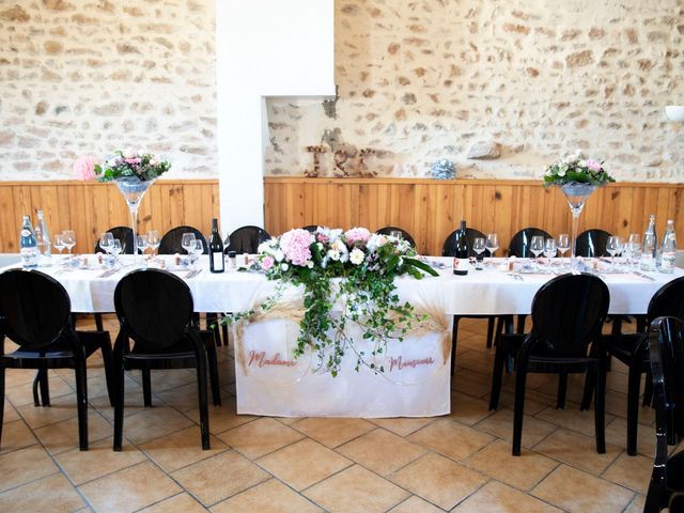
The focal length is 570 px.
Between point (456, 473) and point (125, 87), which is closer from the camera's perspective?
point (456, 473)

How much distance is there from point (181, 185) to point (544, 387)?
3559 millimetres

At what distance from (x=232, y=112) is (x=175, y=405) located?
255 centimetres

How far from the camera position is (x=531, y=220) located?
5312 mm

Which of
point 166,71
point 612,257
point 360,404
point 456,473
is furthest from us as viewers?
point 166,71

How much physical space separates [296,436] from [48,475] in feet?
3.88

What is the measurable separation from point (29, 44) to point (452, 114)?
12.7 ft

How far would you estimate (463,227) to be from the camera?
3.39 metres

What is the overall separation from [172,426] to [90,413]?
1.83 ft

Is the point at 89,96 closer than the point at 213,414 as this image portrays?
No

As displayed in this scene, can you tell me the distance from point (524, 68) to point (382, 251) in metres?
3.21

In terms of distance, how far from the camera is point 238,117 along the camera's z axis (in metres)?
4.84

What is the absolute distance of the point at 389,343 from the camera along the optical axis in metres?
3.06

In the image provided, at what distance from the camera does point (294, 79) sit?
15.6ft

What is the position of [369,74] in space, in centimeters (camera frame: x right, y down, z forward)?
(25, -167, 520)

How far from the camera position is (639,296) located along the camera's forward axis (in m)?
3.17

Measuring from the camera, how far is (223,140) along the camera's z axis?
4883 mm

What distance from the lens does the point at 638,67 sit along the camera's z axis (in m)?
5.20

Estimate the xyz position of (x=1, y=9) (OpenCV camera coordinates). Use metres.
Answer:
(-3.01, -2.19, 5.02)

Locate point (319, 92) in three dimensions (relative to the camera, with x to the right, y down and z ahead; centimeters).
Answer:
(-19, -138, 476)

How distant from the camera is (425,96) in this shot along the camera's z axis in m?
5.25

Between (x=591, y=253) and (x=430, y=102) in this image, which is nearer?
(x=591, y=253)

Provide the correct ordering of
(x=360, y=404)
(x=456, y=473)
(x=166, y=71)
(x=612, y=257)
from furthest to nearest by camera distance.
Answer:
(x=166, y=71) > (x=612, y=257) > (x=360, y=404) > (x=456, y=473)
